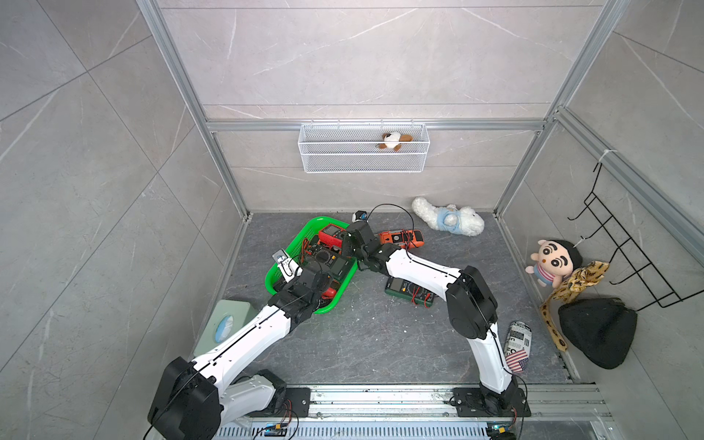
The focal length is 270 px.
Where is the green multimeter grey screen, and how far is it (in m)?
(332, 262), 0.957 m
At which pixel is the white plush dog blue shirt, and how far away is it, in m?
(438, 218), 1.097 m
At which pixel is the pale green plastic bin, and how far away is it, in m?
(228, 316), 0.839 m
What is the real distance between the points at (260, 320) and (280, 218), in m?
0.74
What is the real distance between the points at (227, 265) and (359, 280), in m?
0.56
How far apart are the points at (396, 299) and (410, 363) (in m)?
0.22
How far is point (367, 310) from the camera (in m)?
0.93
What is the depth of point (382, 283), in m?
0.99
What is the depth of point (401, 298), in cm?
95.7
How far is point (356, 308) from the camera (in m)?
0.93
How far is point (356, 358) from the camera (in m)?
0.83
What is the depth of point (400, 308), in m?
0.94
